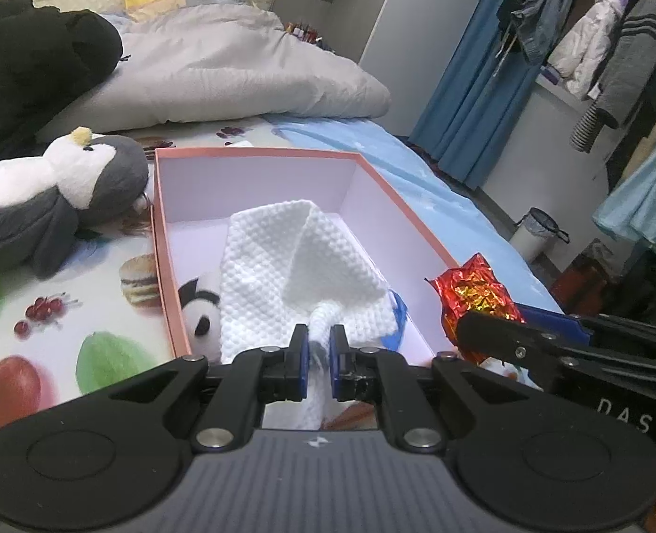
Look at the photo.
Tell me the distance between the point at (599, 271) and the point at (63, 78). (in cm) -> Approximately 184cm
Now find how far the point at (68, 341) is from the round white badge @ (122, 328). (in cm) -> Round white badge not visible
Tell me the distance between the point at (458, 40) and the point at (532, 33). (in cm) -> Approximately 108cm
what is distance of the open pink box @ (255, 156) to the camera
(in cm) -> Approximately 45cm
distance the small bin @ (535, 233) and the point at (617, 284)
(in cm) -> Approximately 65cm
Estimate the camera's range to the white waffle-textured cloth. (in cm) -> Approximately 17cm
